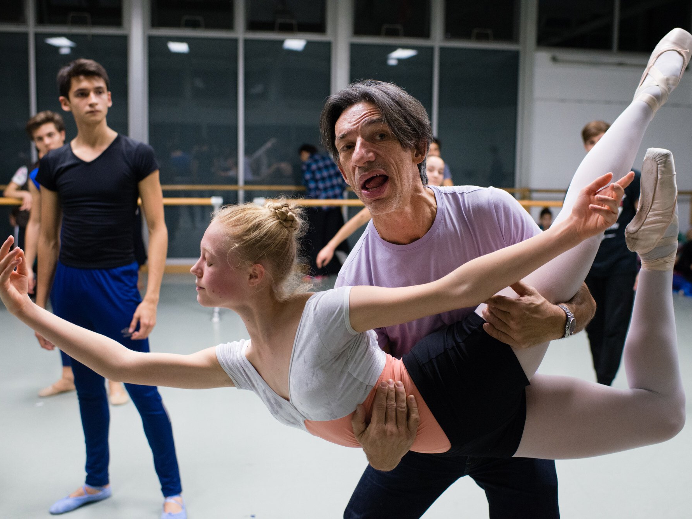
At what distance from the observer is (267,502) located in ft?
7.85

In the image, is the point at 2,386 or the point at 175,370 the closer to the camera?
the point at 175,370

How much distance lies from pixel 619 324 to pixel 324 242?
5093 mm

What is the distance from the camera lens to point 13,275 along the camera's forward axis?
1.39 m

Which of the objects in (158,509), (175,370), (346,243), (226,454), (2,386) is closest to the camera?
(175,370)

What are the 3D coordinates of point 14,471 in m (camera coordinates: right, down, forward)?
(-1.39, 0.89, 2.63)

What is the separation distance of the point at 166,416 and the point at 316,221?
579cm

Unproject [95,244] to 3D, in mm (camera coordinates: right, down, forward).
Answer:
(-937, -55, 2346)

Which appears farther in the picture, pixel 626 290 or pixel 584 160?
pixel 626 290

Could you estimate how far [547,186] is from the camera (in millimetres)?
8773

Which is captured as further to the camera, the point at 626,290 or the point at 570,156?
the point at 570,156

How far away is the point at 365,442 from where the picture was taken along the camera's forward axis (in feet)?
4.35

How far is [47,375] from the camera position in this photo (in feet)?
12.7

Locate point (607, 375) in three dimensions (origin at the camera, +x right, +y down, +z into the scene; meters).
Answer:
(1.32, 0.59, 3.13)

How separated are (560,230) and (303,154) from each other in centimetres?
703

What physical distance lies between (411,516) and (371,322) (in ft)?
1.96

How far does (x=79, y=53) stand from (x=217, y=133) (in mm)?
1978

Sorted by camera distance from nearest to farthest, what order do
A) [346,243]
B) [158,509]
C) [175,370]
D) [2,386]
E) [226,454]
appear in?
[175,370]
[158,509]
[226,454]
[2,386]
[346,243]

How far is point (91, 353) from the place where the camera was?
55.4 inches

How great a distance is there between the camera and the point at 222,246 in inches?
54.2

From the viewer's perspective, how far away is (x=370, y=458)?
1354mm

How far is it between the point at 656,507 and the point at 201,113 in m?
7.36

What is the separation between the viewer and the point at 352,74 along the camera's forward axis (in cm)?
853
